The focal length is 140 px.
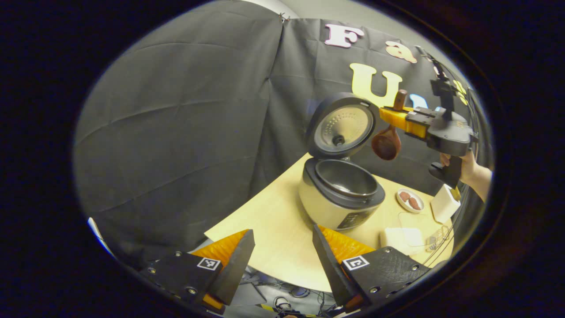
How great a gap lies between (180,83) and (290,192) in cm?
75.4

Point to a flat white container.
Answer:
(402, 238)

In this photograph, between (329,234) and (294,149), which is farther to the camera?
(294,149)

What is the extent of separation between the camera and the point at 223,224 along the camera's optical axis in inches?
13.89

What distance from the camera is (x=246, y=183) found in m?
1.006

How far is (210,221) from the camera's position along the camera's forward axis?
81.3cm

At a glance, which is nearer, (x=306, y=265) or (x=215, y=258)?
(x=215, y=258)

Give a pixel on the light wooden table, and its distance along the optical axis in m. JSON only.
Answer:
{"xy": [273, 229], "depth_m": 0.371}

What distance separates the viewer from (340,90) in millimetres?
720

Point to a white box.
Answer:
(444,204)

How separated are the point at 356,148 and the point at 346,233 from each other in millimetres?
345

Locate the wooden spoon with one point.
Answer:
(387, 143)

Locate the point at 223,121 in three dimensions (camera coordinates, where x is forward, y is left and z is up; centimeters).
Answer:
(70.0, 32.8, 25.8)

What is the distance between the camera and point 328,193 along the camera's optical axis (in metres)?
0.329

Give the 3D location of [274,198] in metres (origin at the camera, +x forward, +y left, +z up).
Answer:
(0.507, 0.030, -0.150)

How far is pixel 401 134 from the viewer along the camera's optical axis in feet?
2.090

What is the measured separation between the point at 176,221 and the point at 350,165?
97.3cm

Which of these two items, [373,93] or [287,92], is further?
[287,92]

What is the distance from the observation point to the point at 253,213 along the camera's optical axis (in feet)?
1.376

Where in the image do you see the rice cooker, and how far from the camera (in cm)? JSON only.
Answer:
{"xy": [340, 198], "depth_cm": 31.1}

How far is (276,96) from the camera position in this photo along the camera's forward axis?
879 mm

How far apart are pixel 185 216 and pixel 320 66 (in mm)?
1378

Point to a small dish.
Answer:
(410, 201)
